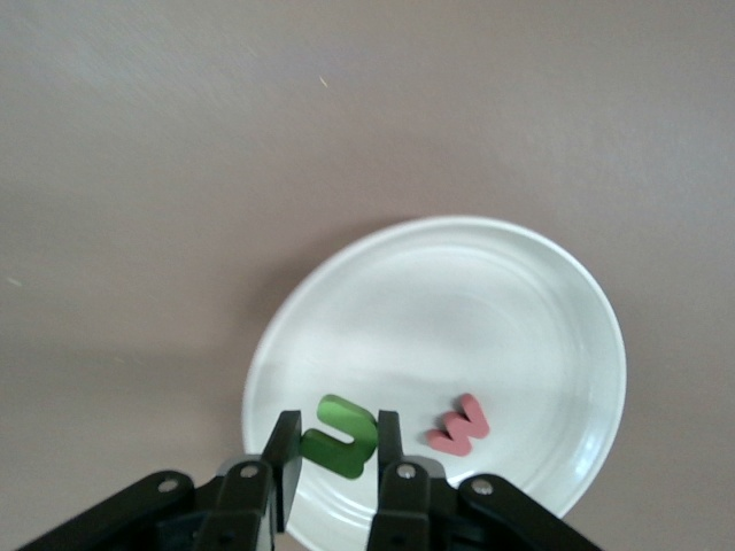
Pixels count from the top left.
Estimate the distance between the camera and the beige plate located at (459, 310).
[1] 0.668 meters
[2] 0.233 meters
[3] 0.394 meters
[4] 0.137 meters
[2] 0.233 meters

Give me the depth of the point at (78, 264).
[1] 0.075 meters
[2] 0.125 meters
[3] 0.208 meters
[3] 0.208 meters

Report the depth value at the point at (311, 308).
[1] 0.211 meters
[2] 0.311 meters
[1] 0.211 meters

What is the distance between the camera and the point at (366, 170)?
[1] 0.117 meters
[2] 0.217 meters
[2] 0.217 meters

Determine whether the point at (388, 64) is located at a distance greater than 0.1 meters from the camera.
[1] No
[2] Yes
[2] Yes

If you stretched a string from the beige plate located at (459, 310) straight to the point at (78, 264), how long would it be?
[1] 0.022 meters
[2] 0.092 meters
[3] 0.187 meters
[4] 0.045 meters
[3] 0.187 meters

Quick one: depth of the point at (190, 208)?
[1] 0.584 meters
[2] 0.350 meters
[3] 0.210 meters
[3] 0.210 meters

Is the gap between the camera and the point at (269, 126) smaller than 0.1 meters?
[1] Yes
[2] No
[2] No

